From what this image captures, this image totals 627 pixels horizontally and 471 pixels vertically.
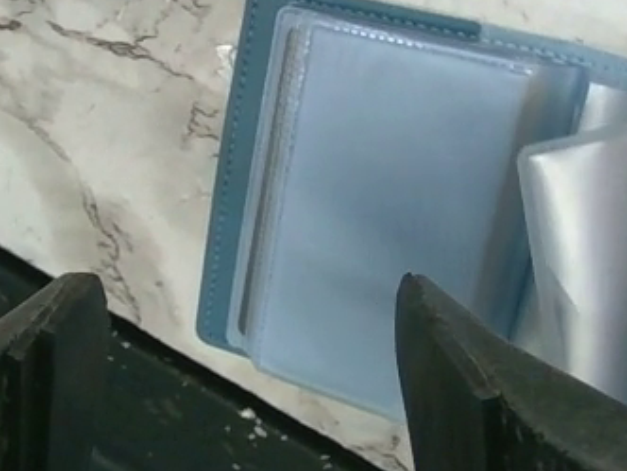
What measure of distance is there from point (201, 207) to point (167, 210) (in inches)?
0.45

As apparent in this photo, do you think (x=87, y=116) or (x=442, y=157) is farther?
(x=87, y=116)

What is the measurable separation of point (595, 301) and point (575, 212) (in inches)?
0.73

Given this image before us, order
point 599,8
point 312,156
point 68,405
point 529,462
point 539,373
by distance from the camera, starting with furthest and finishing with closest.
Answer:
point 312,156 → point 599,8 → point 68,405 → point 539,373 → point 529,462

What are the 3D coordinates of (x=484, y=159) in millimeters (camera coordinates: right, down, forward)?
(38, -17, 187)

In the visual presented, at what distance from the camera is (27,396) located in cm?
10.2

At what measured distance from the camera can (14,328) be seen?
0.367 ft

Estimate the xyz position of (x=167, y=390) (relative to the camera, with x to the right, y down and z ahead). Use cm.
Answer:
(-4.6, 4.8, 25.6)

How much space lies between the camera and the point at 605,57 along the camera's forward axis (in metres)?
0.18

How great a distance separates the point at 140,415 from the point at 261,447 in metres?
0.04

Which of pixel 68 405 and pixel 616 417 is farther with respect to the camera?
pixel 68 405

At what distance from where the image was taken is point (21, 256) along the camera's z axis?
258 millimetres

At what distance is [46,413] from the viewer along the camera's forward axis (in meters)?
0.11

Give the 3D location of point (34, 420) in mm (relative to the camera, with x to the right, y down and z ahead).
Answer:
(-36, 24, 105)

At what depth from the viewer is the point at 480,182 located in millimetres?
189

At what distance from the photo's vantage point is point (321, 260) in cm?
20.8

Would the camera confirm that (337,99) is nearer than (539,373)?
No

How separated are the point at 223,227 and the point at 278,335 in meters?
0.03

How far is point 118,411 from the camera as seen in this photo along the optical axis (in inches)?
10.43

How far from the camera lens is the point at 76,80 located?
0.23 metres

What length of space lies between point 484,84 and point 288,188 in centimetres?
5.5

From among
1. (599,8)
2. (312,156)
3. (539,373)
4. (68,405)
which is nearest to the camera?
(539,373)

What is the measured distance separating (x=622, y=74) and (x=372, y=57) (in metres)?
0.06
